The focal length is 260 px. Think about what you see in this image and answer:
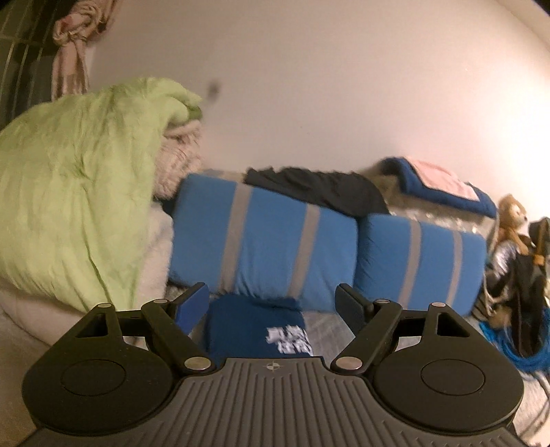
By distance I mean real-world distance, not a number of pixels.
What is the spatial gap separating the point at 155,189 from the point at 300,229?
38.3 cm

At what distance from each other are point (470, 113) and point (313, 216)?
0.877m

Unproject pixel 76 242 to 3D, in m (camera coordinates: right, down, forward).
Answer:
(-0.263, 0.018, 0.264)

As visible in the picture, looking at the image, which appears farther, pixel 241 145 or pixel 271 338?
pixel 241 145

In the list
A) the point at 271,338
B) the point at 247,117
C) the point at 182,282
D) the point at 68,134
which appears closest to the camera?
the point at 68,134

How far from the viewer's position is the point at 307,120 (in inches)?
33.51

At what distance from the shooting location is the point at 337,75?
78.1 centimetres

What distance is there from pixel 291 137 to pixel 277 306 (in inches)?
23.10

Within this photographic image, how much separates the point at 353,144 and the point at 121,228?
2.665 feet

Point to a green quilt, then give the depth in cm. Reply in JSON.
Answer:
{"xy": [76, 186], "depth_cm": 27.6}

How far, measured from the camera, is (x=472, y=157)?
816 mm

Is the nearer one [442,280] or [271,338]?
[271,338]

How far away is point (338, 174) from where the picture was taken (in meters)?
0.789

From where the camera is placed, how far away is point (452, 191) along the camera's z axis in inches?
26.92

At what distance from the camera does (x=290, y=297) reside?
673mm

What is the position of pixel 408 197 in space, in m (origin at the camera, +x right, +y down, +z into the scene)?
(0.442, -0.103, 0.745)

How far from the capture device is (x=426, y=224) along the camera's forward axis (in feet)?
2.301

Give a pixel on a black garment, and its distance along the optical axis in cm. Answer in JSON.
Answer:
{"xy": [316, 189], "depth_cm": 70.2}

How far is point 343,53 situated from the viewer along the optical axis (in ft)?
2.456
